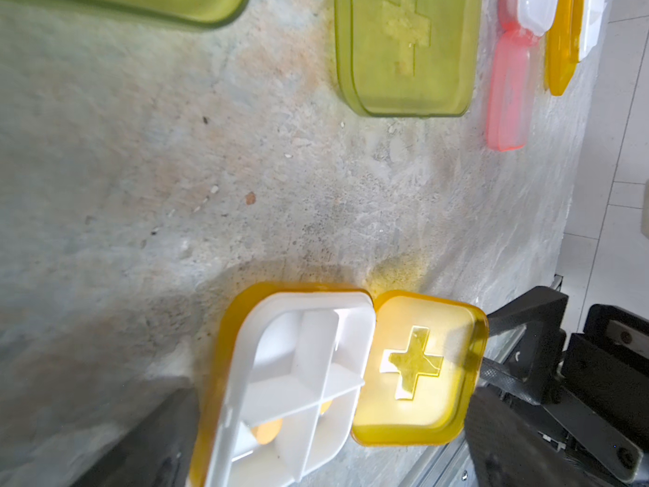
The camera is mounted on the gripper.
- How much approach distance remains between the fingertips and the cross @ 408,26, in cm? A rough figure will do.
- around 8 centimeters
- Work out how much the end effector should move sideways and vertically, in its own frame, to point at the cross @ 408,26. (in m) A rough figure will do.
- right 0.03 meters / up 0.10 meters
